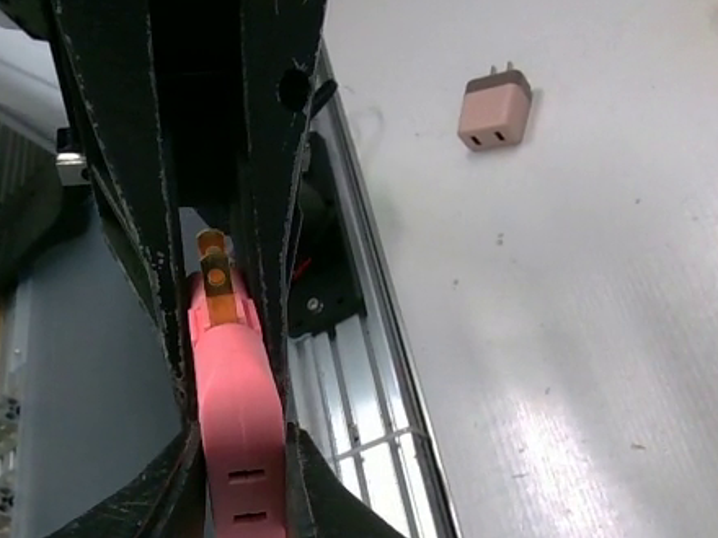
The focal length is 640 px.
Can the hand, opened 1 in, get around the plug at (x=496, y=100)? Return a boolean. false
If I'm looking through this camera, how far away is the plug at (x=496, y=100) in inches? I'd estimate 17.5 in.
